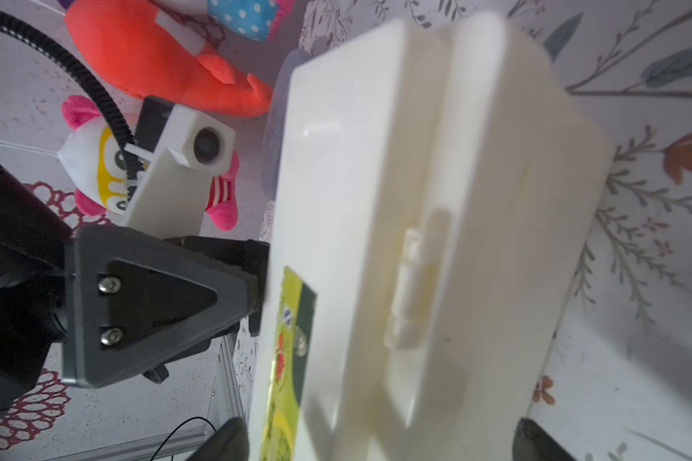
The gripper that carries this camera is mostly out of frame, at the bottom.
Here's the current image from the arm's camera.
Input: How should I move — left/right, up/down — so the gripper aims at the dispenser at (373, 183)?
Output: 0.1 inches left, 2.8 inches up
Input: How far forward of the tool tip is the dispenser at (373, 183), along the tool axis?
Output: About 0.6 inches
